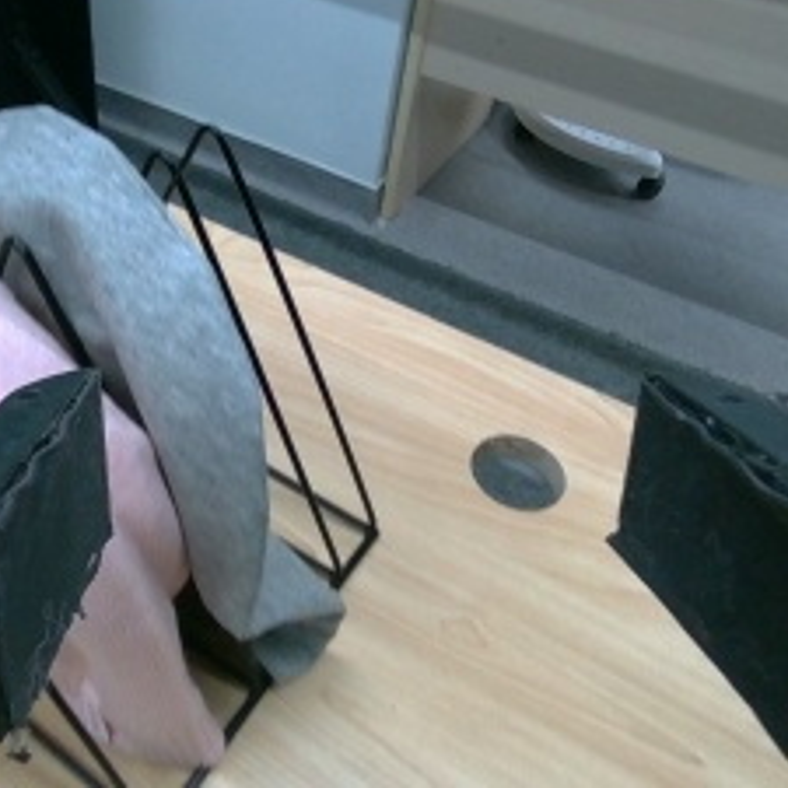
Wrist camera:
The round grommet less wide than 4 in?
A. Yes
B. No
A

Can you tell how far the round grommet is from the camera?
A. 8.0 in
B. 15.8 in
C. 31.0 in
B

